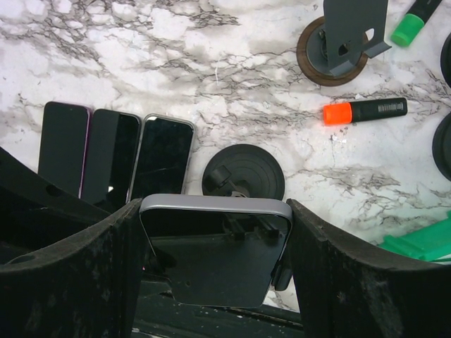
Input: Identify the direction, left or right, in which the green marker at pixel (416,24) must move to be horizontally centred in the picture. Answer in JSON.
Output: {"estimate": "left"}
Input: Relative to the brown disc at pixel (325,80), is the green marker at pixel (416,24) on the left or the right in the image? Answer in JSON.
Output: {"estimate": "right"}
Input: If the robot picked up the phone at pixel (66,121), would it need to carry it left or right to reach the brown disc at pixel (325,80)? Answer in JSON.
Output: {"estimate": "right"}
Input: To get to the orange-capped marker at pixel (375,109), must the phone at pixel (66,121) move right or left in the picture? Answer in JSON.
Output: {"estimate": "right"}
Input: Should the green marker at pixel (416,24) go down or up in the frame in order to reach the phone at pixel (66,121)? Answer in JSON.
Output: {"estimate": "down"}
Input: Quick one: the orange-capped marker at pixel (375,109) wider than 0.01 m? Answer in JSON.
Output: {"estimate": true}
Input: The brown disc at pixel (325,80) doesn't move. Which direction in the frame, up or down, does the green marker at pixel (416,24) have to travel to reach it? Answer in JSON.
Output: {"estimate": "down"}
